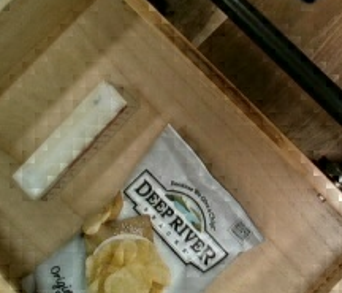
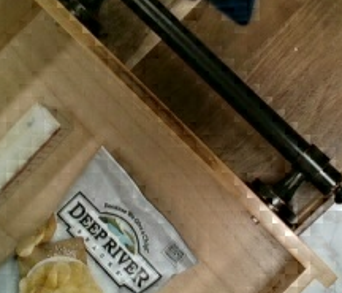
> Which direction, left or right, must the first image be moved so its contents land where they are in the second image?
Left.
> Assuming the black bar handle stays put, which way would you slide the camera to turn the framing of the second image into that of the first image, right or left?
Left.
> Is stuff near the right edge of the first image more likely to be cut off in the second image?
No.
